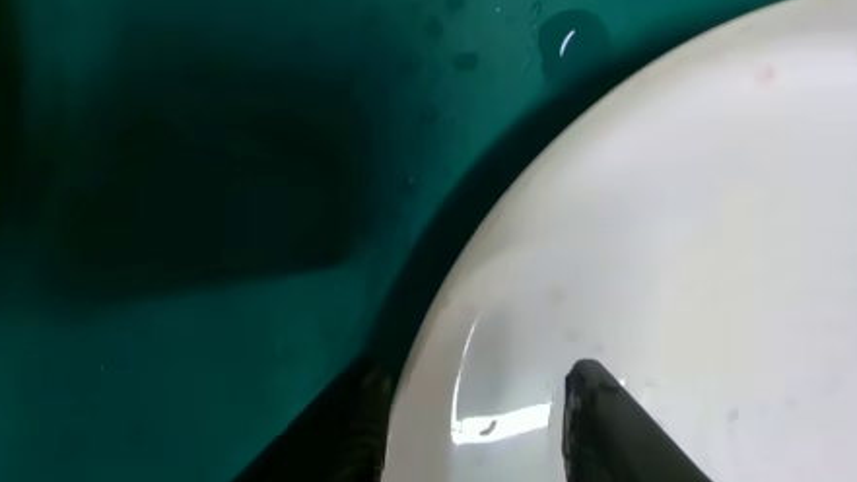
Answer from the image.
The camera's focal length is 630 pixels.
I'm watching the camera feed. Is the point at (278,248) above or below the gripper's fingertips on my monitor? above
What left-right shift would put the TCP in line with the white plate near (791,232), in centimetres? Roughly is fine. right: 6
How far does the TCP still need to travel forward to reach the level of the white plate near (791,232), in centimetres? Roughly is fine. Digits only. 4
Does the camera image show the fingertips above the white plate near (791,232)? no
